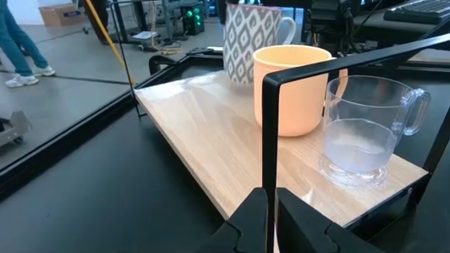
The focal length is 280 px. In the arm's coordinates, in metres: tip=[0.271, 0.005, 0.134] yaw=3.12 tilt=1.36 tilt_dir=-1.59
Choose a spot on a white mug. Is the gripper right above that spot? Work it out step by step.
White mug: at (251, 41)
Spot straight below the gripper: below the picture
Offset right in the picture ≈ -0.004 m
Offset up in the picture ≈ 0.325 m
Picture right, in the arm's axes = (cos(yaw), sin(yaw)) = (cos(3.12), sin(3.12)) = (-1.000, 0.022)
Picture up, in the arm's axes = (-sin(yaw), cos(yaw)) = (-0.022, -1.000)
Move = offset right × picture right + offset up × picture up = -0.004 × (-1.000, 0.022) + 0.325 × (-0.022, -1.000) = (-0.003, -0.325) m
Target = tip + move = (0.271, 0.005) + (-0.003, -0.325) = (0.268, -0.320) m
Distance to move = √((-0.003)² + (-0.325)²) = 0.325 m
Lined up (within 0.02 m)? 0.325 ≥ 0.02, so no
